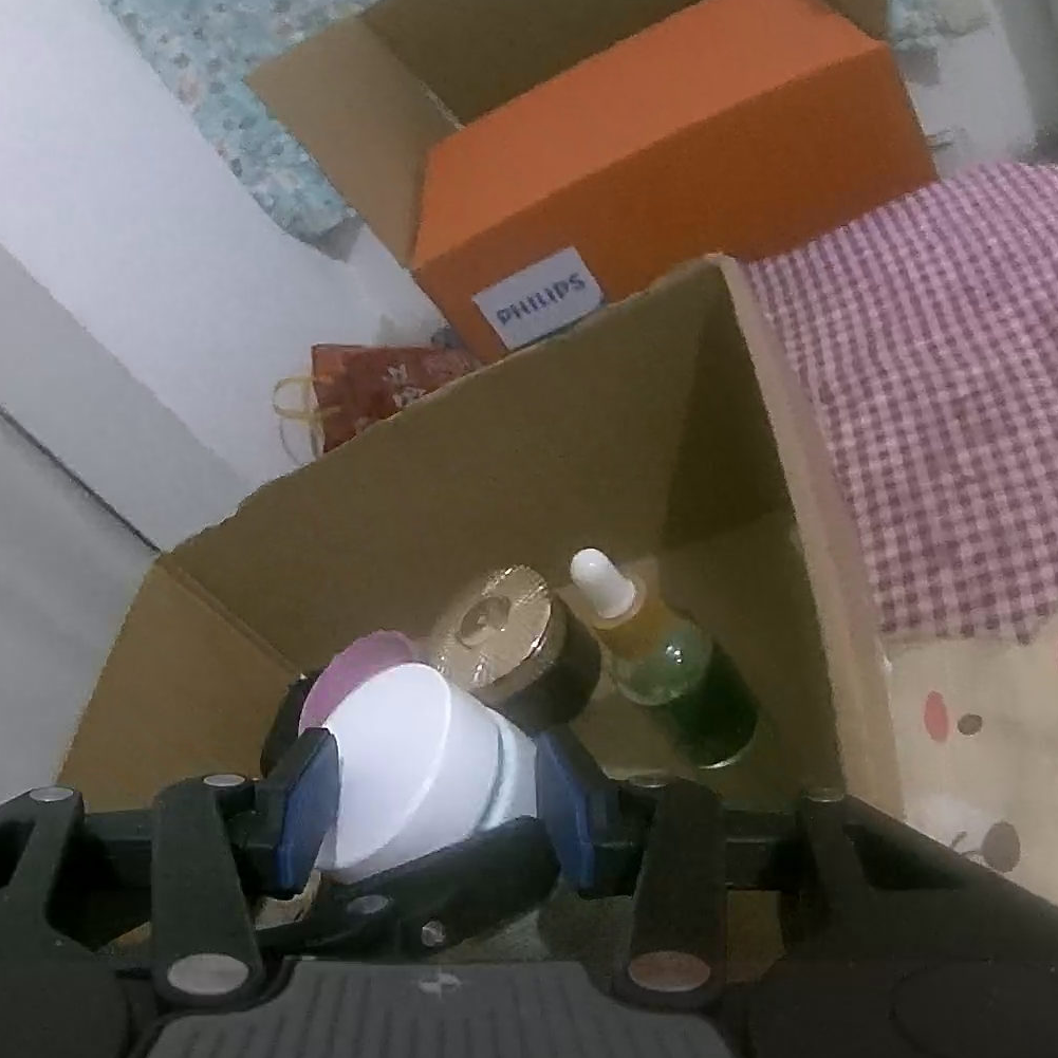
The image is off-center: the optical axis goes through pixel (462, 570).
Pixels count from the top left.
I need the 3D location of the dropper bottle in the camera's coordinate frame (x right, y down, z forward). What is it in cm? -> (6.2, 3.0, 20.6)
